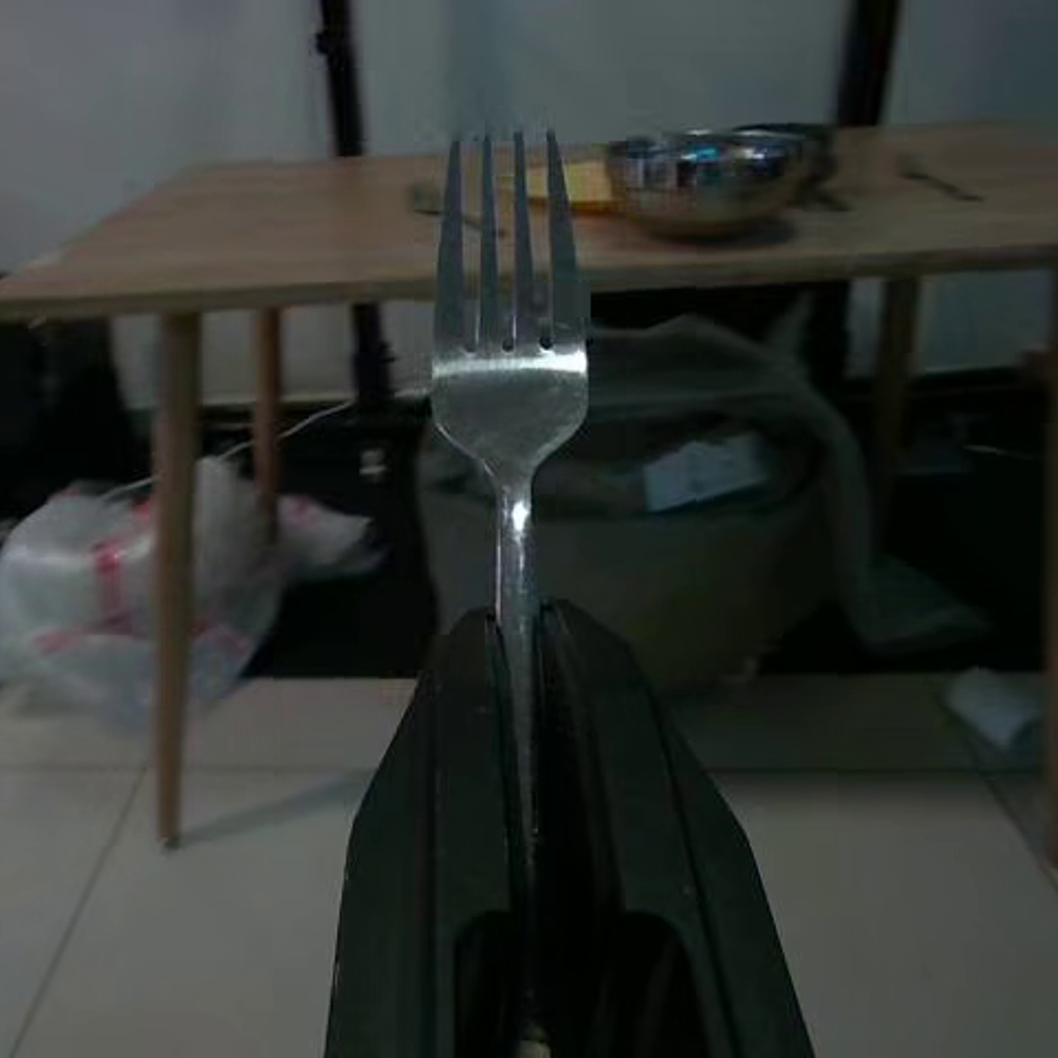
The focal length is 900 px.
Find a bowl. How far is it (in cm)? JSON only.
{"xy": [691, 186], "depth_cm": 66.2}
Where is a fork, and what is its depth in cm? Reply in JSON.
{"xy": [510, 380], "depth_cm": 12.8}
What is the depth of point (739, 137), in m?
0.738
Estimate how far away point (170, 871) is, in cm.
98.8
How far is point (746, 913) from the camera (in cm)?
6.6
